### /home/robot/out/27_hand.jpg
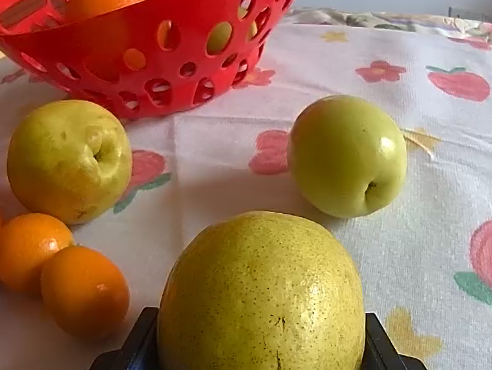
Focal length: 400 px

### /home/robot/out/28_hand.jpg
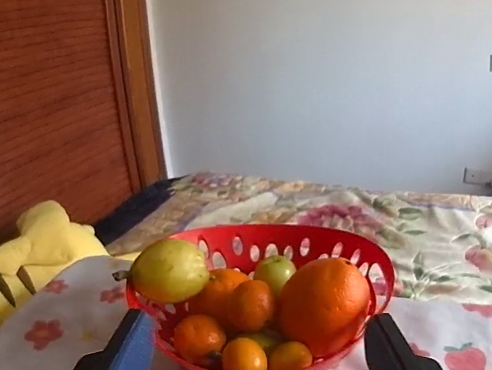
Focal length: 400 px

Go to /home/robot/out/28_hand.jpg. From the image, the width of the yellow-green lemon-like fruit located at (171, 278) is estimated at 73 mm.
